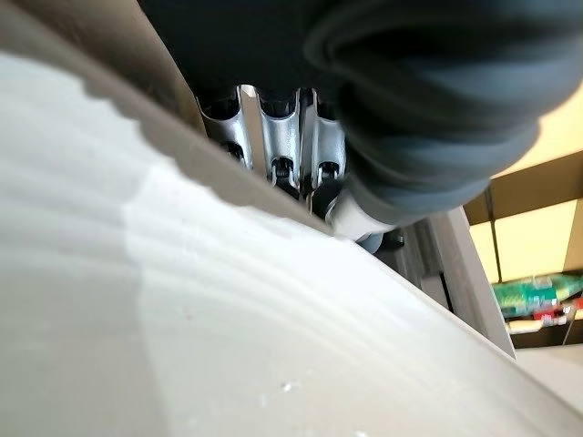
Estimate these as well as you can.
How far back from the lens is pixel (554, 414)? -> roughly 170 millimeters
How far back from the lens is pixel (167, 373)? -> roughly 81 millimeters
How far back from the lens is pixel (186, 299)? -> roughly 89 millimeters
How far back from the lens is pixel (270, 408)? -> roughly 92 millimeters
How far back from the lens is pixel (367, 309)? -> roughly 122 millimeters
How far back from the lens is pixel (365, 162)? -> roughly 74 millimeters
